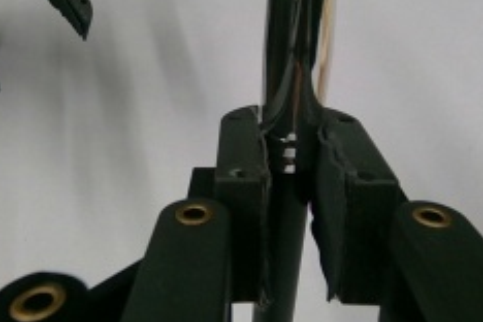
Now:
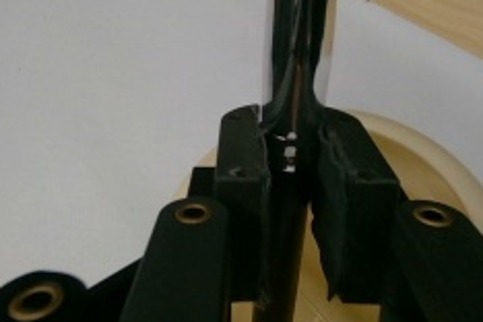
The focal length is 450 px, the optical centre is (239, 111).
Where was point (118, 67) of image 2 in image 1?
[454, 17]
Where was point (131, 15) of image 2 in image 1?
out of view
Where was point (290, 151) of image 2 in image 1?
moved
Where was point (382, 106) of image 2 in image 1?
out of view
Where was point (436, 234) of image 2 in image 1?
on the gripper
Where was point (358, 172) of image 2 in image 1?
on the gripper
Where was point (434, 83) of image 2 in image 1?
out of view
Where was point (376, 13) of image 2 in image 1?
out of view
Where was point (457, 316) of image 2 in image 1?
on the gripper
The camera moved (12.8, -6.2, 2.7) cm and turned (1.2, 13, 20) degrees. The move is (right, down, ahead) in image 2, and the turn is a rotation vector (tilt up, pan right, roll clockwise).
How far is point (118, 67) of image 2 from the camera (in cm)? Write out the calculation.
Same point in image 1: (454, 17)
Lens distortion: small
Corrected for the turn = (454, 17) rotated by (-1.2, -13, -20) degrees = (301, -13)
Disparity in x = 301 - 118 = 183 px
Pixels from centre = 301 - 239 = 62 px
Depth = (focal length * move right - pixels from centre * move ahead) / disparity = (450 * 12.8 - 62 * 2.7) / 183 = (5760 - 167.4) / 183 = 5592.6 / 183 = 30.6 cm
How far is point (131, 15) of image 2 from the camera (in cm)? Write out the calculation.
Same point in image 1: out of view, so can't triangulate
Estimated depth ~ 33.0 cm
